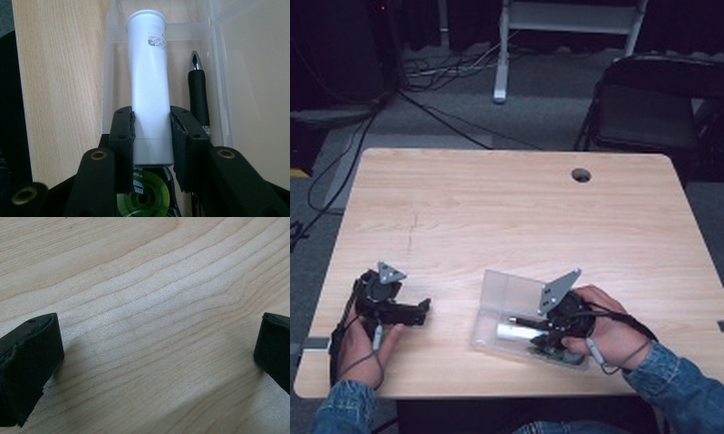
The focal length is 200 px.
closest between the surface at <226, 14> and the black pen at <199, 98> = The black pen at <199, 98>
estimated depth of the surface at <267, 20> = 15.6 cm
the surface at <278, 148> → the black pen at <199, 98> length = 6.2 cm
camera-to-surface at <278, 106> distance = 14.0 cm
